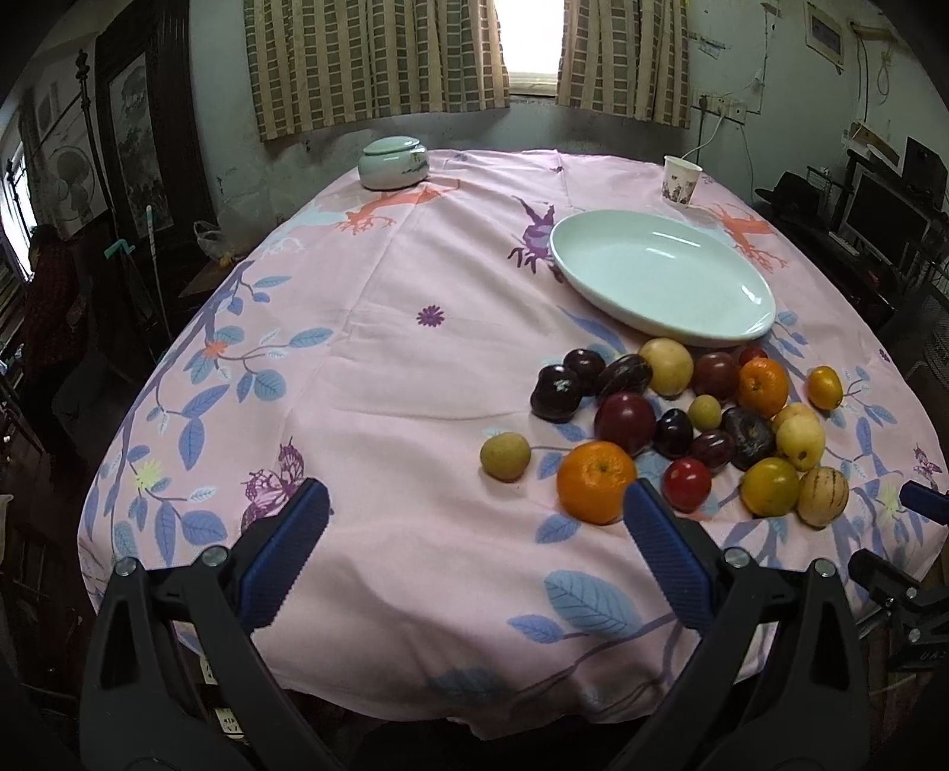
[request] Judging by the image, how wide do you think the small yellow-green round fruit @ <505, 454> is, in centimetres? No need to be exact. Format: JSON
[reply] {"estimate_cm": 3}
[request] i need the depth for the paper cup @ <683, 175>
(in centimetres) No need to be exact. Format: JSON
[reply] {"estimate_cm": 47}
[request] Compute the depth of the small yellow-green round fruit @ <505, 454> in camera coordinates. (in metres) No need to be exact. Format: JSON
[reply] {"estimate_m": 0.20}
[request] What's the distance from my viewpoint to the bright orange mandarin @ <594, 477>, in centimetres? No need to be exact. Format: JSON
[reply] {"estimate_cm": 17}
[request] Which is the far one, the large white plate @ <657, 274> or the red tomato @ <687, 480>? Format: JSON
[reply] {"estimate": "large white plate"}
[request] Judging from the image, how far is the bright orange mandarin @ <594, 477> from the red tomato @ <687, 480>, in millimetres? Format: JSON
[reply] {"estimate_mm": 58}
